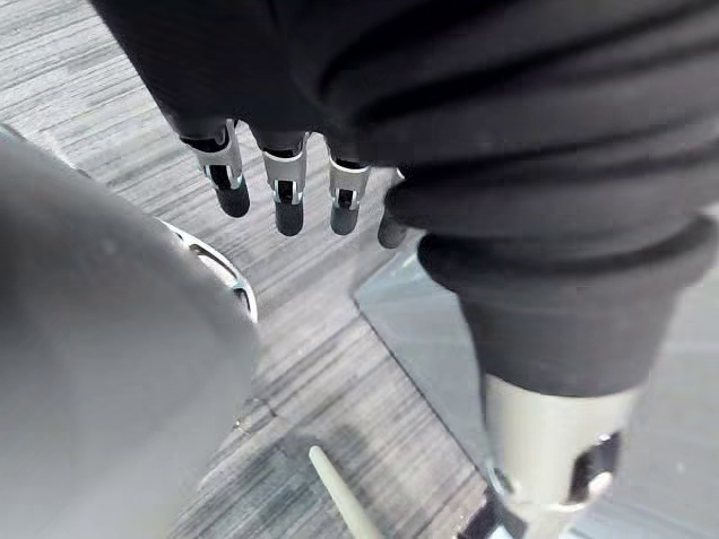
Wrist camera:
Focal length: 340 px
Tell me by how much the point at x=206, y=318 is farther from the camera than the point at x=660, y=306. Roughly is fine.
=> 3 inches
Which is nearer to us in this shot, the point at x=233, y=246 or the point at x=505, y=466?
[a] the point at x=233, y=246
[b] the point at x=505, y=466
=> b
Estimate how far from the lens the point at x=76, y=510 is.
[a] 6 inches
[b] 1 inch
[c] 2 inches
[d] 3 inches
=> d
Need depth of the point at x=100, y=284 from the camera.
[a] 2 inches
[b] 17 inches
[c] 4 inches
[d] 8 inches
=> c
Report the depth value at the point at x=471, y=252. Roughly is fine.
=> 3 inches
